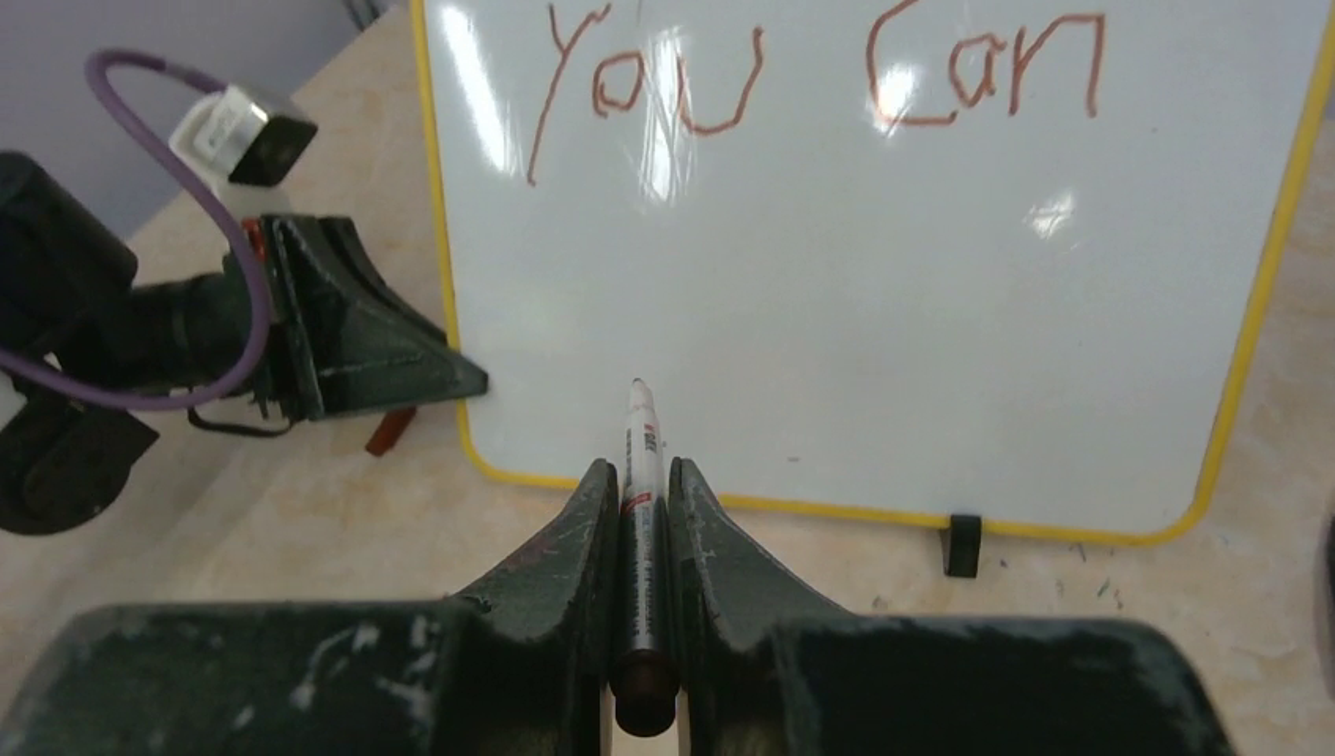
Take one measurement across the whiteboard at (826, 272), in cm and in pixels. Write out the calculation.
Actual size ≈ 34.9 cm
Endpoints: (443, 272), (1275, 272)
Size in the image = 1275 − 443 = 832 px
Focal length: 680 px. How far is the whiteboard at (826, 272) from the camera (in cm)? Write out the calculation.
Depth = focal length × actual size ÷ size in the image = 680 × 34.9 ÷ 832 = 28.5 cm
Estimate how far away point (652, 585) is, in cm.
10.2
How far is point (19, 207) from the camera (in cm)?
27.5
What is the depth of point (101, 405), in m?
0.307
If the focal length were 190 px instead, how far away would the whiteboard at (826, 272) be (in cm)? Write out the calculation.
Depth = focal length × actual size ÷ size in the image = 190 × 34.9 ÷ 832 = 8.0 cm
